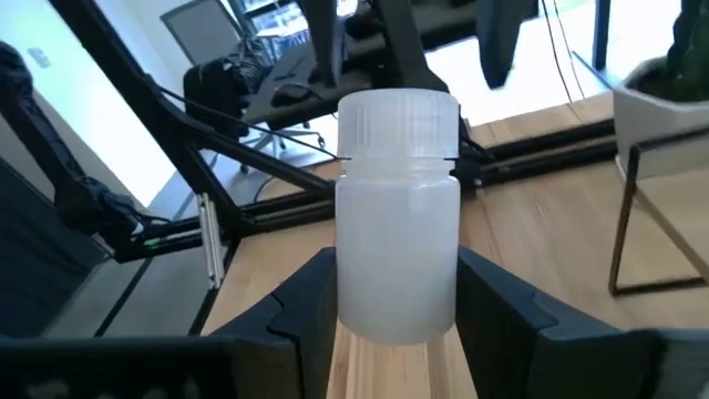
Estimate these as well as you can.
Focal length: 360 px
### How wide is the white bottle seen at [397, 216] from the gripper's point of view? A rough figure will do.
about 3 cm

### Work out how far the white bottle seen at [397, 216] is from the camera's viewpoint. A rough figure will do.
about 9 cm

